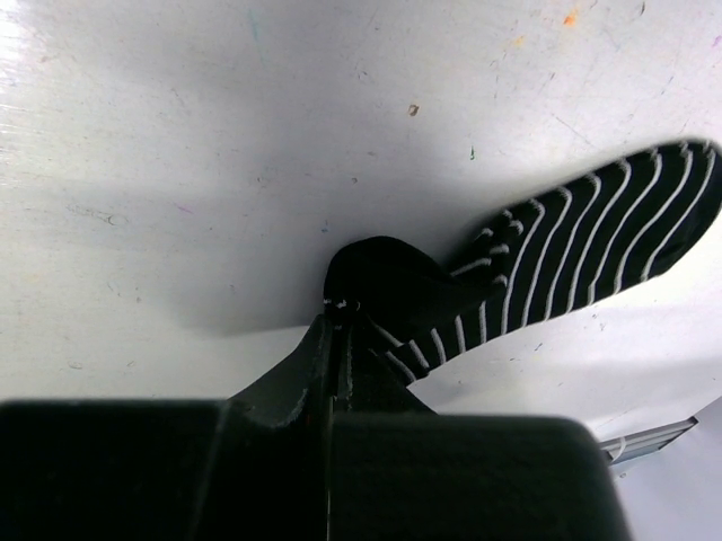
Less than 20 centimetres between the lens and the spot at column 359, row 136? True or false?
true

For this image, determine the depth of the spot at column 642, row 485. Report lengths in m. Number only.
0.652

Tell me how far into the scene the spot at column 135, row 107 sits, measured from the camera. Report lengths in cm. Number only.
8.6

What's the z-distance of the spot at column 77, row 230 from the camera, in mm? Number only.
100

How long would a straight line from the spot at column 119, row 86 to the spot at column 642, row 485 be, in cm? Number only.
81.7

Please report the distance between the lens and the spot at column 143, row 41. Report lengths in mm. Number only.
79

